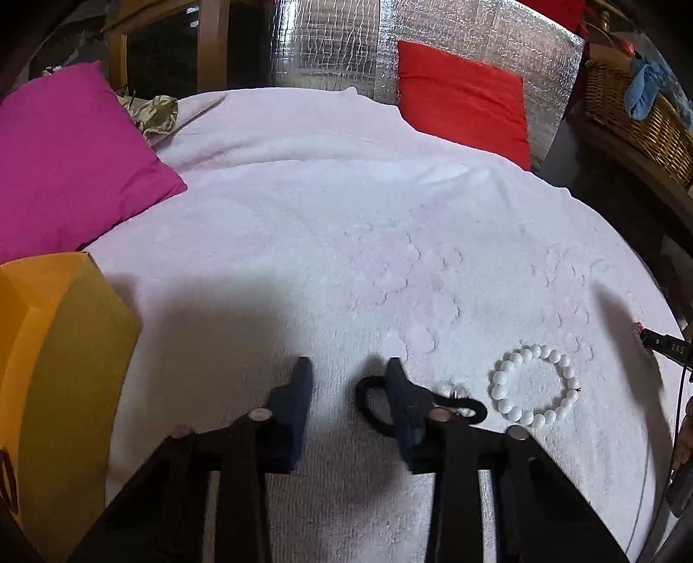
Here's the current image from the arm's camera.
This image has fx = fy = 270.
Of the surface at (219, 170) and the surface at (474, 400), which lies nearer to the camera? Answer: surface at (474, 400)
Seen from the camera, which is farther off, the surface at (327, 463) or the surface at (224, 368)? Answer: surface at (224, 368)
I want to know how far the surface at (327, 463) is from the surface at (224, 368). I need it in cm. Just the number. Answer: 6.7
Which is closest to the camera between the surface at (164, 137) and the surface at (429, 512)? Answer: surface at (429, 512)
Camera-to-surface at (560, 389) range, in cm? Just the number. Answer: 12.7
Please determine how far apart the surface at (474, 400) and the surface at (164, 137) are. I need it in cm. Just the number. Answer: 47.8
